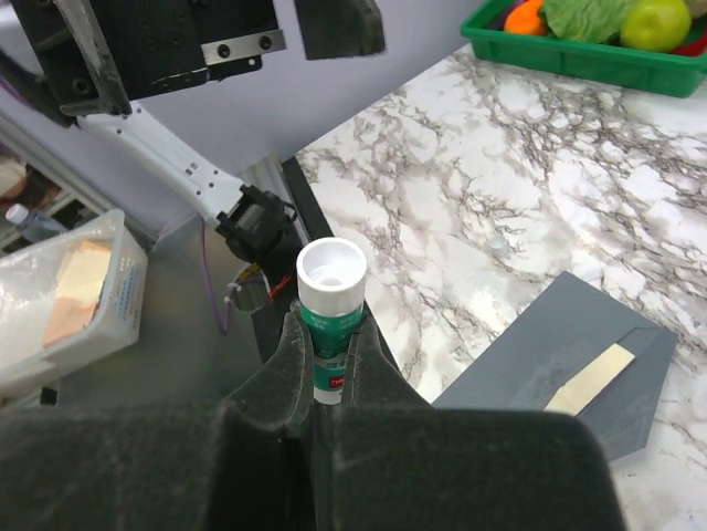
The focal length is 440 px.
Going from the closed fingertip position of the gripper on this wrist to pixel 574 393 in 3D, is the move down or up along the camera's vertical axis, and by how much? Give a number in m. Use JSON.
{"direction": "down", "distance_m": 0.100}

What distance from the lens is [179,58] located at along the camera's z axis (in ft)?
0.605

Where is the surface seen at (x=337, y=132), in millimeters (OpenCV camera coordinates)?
(-36, -254, 811)

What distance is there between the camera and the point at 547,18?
598mm

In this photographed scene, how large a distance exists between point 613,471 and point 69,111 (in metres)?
0.458

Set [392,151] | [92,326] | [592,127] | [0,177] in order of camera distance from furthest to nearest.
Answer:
[0,177], [392,151], [92,326], [592,127]

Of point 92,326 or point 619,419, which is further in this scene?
point 92,326

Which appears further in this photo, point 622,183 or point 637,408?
point 622,183

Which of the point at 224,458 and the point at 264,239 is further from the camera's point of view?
the point at 264,239

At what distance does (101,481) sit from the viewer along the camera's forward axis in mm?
31

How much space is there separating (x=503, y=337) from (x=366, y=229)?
10.34 inches

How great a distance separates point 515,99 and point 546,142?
0.112 m

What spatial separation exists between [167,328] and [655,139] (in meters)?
0.744

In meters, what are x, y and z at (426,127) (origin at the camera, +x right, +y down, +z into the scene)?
(0.116, -0.231, 0.714)

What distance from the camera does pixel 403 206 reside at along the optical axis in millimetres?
641

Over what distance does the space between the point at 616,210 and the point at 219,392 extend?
550 millimetres

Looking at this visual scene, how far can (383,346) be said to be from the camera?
52.7 cm

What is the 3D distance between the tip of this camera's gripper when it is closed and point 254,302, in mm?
528

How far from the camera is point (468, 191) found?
1.983ft

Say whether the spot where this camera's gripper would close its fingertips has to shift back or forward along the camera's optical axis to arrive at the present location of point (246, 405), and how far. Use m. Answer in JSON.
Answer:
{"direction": "back", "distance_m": 0.073}

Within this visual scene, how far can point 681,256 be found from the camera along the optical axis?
0.444m

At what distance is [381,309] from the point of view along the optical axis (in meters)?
0.560

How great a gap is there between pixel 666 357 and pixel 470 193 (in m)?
0.308

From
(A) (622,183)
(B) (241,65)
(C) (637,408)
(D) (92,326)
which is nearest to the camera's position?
(B) (241,65)

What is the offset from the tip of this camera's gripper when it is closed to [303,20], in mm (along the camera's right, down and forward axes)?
(-17, -125, 35)

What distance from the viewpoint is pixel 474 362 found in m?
0.473

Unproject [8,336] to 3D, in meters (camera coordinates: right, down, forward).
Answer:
(-0.651, 0.129, 0.801)
